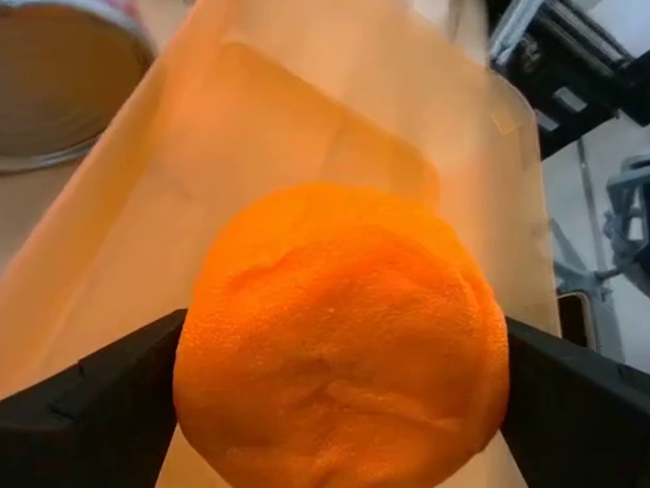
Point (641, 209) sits 137 cm from the camera.
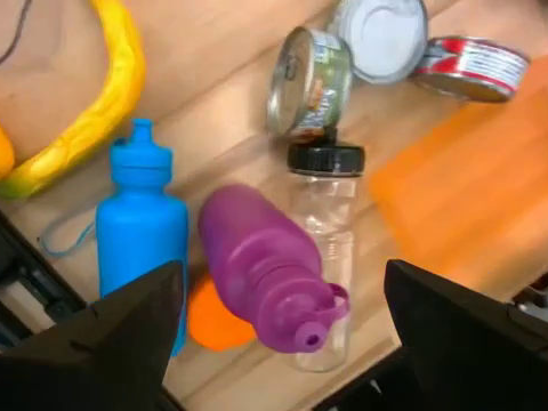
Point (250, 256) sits 23 cm from the camera.
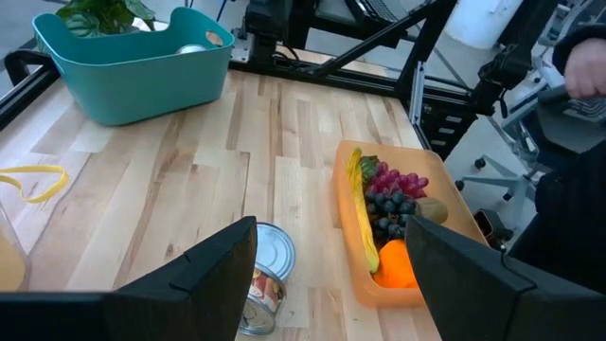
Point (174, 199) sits 43 cm from the camera.
